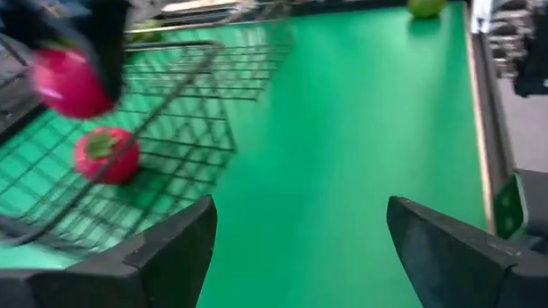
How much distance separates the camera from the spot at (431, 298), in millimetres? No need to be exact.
80 millimetres
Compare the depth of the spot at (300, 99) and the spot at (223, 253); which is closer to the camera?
The spot at (223, 253)
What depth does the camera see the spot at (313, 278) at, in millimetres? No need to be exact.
227 millimetres
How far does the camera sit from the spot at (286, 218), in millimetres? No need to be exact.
270 millimetres
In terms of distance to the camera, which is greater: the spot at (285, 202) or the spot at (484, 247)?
The spot at (285, 202)
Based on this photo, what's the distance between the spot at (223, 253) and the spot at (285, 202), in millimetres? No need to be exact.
74 millimetres
